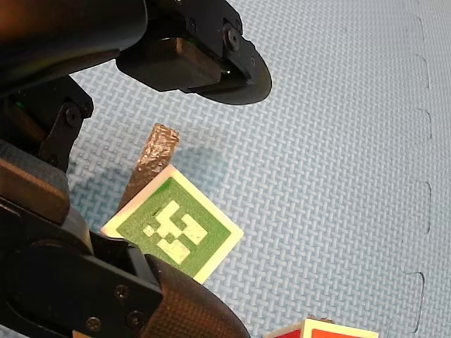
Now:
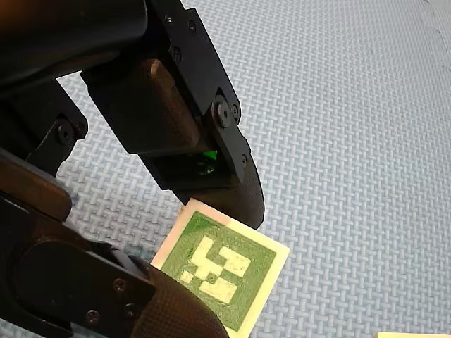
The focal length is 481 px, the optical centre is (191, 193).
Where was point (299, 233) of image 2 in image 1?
[251, 216]
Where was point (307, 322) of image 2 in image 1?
[248, 303]
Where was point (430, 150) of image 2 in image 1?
[389, 138]
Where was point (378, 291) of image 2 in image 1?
[319, 279]
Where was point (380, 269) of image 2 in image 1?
[324, 258]
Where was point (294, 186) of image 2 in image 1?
[253, 168]
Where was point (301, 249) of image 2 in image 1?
[251, 232]
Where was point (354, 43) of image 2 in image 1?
[330, 19]
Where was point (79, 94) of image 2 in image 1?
hidden
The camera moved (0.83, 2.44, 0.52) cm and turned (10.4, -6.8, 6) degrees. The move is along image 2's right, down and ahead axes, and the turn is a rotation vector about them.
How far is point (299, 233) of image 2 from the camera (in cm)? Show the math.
Match in image 1: (251, 216)
Lens distortion: small
With the camera's turn undone = (251, 216) rotated by (-10.4, 6.8, -6) degrees = (319, 297)
Parallax in y = 297 - 233 = 64 px
Pixels from centre = 297 - 193 = 104 px
Depth = (focal length × move down - pixels from centre × move ahead) / parallax = (481 × 2.44 - 104 × 0.52) / 64 = (1173.64 - 54.08) / 64 = 1119.56 / 64 = 17.5 cm
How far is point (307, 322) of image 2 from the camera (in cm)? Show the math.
Match in image 1: (248, 303)
Lens distortion: too large to triangulate
Depth ≈ 15.8 cm
